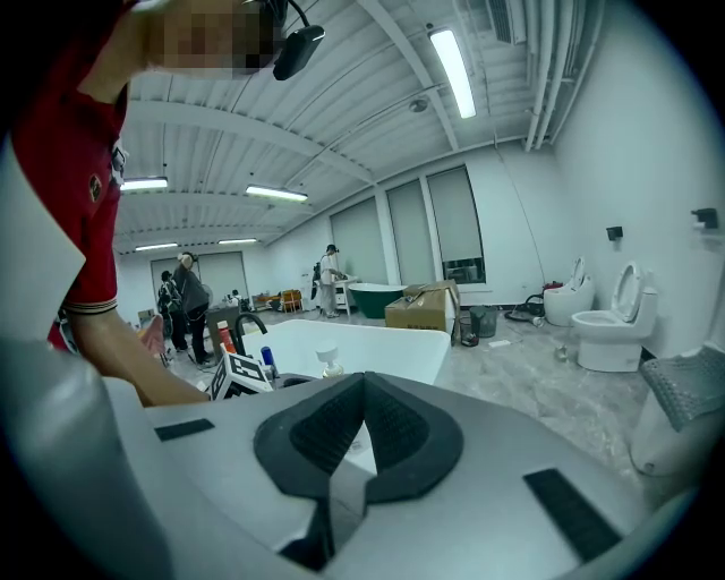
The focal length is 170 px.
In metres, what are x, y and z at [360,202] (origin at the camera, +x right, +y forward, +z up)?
(-0.062, 3.778, 2.019)

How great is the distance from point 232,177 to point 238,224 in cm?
237.9

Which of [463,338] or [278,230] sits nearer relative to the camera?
[463,338]

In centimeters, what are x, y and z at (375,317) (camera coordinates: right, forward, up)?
(23.5, 328.4, -58.1)

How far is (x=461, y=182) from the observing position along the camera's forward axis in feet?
8.398

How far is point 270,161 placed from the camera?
2185mm

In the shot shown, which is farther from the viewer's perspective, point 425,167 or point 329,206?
point 329,206

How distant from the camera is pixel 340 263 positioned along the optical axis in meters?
4.494

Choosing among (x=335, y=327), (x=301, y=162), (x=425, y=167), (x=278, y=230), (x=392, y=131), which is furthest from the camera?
(x=278, y=230)

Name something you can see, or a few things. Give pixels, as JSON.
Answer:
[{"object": "bottle", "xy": [330, 364]}]

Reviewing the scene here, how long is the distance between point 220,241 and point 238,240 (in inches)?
24.38

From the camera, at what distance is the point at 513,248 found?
2.187m

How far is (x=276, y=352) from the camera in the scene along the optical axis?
128.0cm

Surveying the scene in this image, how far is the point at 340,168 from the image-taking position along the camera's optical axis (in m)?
2.530

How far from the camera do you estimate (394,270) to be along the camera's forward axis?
3557mm

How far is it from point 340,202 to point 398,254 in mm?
2012

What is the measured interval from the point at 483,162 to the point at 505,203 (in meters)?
0.824

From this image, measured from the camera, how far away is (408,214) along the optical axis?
329.8 cm
